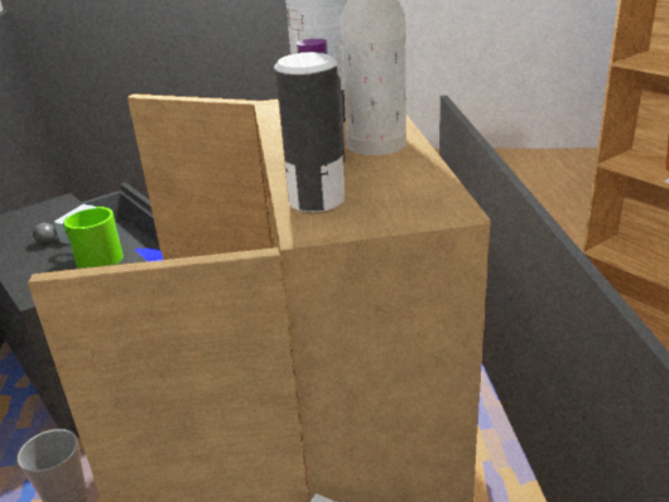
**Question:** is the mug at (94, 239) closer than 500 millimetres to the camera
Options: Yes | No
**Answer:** No

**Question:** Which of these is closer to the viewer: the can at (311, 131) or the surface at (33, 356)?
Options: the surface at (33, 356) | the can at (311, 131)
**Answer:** the can at (311, 131)

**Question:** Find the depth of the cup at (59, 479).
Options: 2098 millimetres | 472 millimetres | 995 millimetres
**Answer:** 995 millimetres

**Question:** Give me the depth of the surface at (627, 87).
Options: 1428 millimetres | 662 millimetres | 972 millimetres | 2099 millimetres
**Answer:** 2099 millimetres

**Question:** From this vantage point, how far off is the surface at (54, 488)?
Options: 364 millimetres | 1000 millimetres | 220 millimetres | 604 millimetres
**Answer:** 1000 millimetres

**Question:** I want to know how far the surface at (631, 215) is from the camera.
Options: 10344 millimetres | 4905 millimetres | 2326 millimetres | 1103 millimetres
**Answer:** 2326 millimetres

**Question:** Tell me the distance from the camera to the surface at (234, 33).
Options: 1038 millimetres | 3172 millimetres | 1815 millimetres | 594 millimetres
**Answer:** 1815 millimetres

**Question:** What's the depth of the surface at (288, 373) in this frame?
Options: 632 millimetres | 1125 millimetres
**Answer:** 632 millimetres

